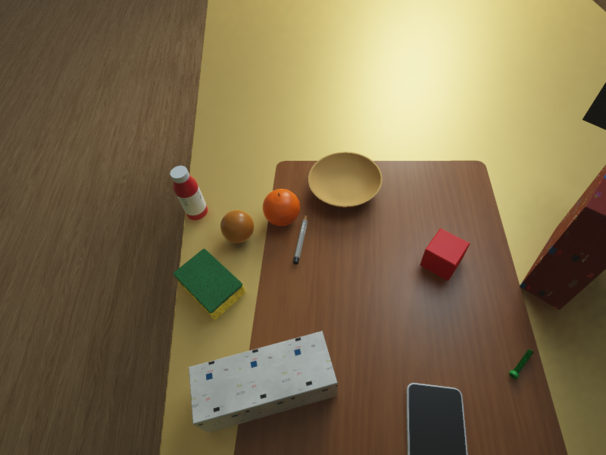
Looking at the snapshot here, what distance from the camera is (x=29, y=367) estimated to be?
1420 mm

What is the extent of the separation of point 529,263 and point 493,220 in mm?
99

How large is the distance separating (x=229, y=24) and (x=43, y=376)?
4.486 feet

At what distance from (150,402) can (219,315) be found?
0.901 metres

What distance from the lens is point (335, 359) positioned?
0.589 metres

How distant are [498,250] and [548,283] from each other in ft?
0.345

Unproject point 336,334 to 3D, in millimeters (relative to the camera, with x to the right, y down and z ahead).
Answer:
(53, 168, 611)

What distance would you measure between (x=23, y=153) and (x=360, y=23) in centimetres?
195.3

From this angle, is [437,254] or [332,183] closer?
[437,254]

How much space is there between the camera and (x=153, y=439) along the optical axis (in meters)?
1.254

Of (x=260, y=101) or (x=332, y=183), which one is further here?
(x=260, y=101)

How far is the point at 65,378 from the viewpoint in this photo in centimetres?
138.9

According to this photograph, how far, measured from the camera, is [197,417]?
0.488m

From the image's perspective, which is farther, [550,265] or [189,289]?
[189,289]

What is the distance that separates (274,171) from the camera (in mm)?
827

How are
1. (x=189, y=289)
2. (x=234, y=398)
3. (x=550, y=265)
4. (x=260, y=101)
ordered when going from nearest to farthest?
(x=234, y=398)
(x=550, y=265)
(x=189, y=289)
(x=260, y=101)

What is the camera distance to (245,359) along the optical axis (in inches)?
20.73

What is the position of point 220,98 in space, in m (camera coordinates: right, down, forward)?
(-0.208, -0.325, 0.987)

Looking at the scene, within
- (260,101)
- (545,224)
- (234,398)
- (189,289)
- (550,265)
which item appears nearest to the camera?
(234,398)

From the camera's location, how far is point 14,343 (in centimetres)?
147.9

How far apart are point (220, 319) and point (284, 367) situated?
0.556ft

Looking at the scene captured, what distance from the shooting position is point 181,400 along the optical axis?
1.872 feet

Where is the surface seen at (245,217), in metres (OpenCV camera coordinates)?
(-0.101, -0.018, 0.692)
